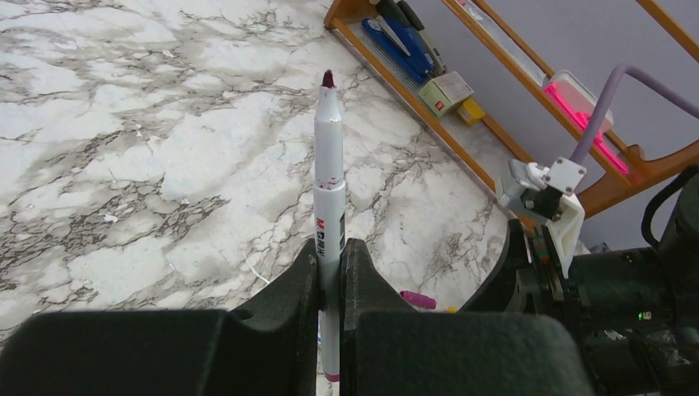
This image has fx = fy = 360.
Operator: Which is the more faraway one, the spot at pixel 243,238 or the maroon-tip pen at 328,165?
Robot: The spot at pixel 243,238.
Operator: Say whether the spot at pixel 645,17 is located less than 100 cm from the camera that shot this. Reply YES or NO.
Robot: YES.
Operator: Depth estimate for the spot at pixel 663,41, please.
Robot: Roughly 54.1 cm.
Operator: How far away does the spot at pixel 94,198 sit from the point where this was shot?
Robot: Roughly 26.5 cm.
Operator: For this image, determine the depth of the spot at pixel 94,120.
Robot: Roughly 29.6 cm.
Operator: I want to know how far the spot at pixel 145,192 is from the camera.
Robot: Roughly 28.8 cm.
